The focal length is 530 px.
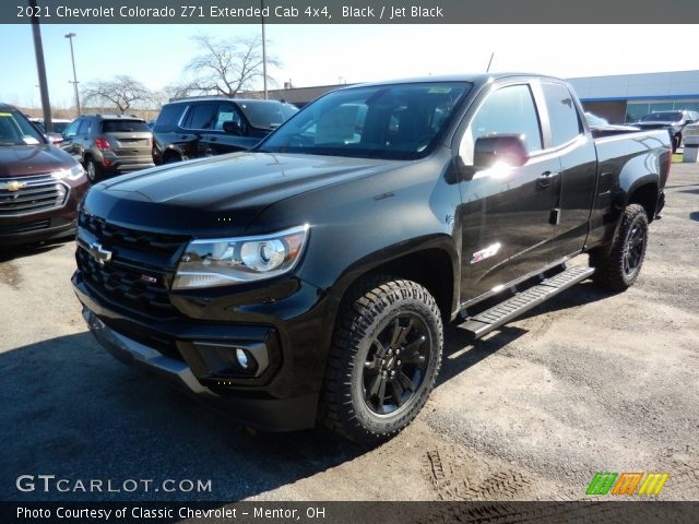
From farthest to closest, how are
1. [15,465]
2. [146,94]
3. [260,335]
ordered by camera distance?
[146,94] > [15,465] > [260,335]

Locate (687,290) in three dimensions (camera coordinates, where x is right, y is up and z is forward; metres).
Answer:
(3.35, -0.29, 5.26)

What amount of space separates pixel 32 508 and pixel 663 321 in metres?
4.63

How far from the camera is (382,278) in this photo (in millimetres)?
2650

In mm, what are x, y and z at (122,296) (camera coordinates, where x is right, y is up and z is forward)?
(-1101, -167, 2576)

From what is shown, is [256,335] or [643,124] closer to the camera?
[256,335]

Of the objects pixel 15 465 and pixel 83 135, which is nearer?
pixel 15 465

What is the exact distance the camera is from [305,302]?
2244 mm

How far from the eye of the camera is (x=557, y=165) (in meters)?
3.91

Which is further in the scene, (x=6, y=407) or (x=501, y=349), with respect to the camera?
(x=501, y=349)

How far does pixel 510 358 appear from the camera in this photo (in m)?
3.79

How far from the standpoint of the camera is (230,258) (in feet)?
7.27

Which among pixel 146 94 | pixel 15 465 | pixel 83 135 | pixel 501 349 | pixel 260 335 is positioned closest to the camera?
pixel 260 335

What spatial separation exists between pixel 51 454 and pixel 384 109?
2.80m

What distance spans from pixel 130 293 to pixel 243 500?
1091 millimetres

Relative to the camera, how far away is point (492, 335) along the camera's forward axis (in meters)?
4.20

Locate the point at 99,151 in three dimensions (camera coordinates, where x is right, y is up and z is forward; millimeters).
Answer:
(-5750, 2554, 12219)

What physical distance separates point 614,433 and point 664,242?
17.6 ft

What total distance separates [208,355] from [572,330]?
3.19 meters

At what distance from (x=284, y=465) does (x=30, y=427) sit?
145 cm

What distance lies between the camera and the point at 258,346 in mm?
2186

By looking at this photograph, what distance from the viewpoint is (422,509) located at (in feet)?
7.68

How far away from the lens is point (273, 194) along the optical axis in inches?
95.3
